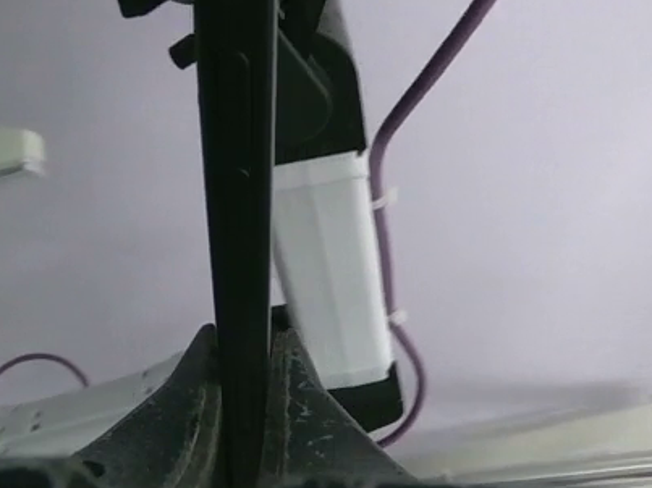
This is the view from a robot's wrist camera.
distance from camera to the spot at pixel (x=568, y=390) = 95.9 cm.
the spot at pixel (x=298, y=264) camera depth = 35.1 cm.
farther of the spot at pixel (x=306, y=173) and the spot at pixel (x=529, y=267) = The spot at pixel (x=529, y=267).
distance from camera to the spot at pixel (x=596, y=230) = 87.8 cm.
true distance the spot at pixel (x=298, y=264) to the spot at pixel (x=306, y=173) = 6.0 cm.
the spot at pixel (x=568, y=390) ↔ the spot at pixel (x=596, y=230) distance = 23.0 cm.
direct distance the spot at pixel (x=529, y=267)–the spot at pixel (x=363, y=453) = 83.8 cm.
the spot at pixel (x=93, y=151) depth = 74.0 cm.
